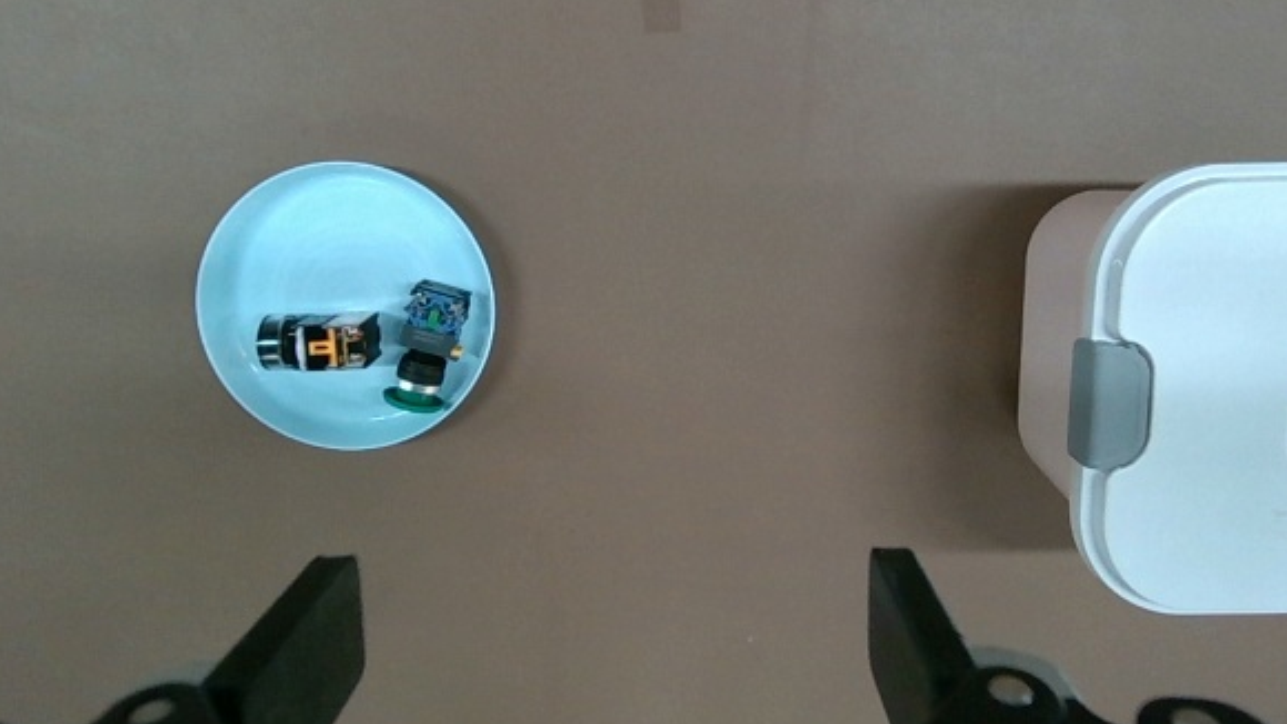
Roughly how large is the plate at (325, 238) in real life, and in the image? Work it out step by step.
Actual span ≈ 18.4 cm
Edge pixels: (196, 306), (493, 306)
Apparent span = 493 - 196 = 297 px
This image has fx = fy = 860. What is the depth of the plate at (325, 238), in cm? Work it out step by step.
Depth = focal length · actual span / apparent span = 860 · 18.4 / 297 = 53.3 cm
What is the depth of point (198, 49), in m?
0.530
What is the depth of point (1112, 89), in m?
0.558
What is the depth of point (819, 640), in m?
0.601
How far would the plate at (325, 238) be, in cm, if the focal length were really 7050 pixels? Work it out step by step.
Depth = focal length · actual span / apparent span = 7050 · 18.4 / 297 = 436.8 cm
